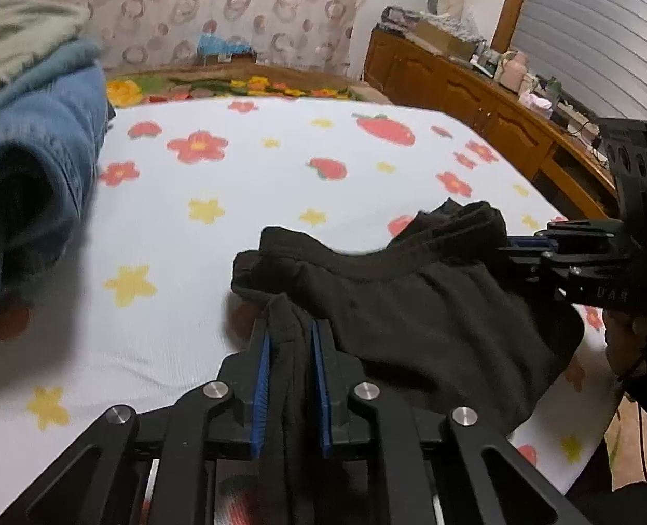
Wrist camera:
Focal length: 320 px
Input: What's the 3D distance the wooden cabinet at x=466, y=95 to the spot at x=564, y=178? Report lengths in m. Tell me briefly.
Output: Straight line: 0.607 meters.
Input: How far away from the viewer does the wooden cabinet at x=466, y=95 sit? Report lengths in m. Tell me briefly.
Output: 1.260 meters, roughly.
Input: Depth of the flower-print bed sheet at x=206, y=173 from the viewer? Report lengths in m. Answer in a sentence.
Output: That's 0.219 meters.
